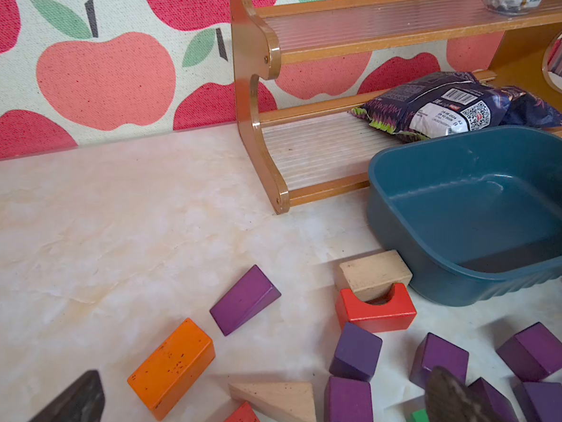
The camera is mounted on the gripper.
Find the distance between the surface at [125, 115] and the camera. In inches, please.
about 19.1 in
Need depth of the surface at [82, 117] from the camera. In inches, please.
about 18.3 in
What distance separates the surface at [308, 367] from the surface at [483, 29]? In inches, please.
about 14.5 in
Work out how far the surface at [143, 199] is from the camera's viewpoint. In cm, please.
about 38.8 cm
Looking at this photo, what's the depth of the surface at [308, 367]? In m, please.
about 0.268 m
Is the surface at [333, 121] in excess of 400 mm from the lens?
yep
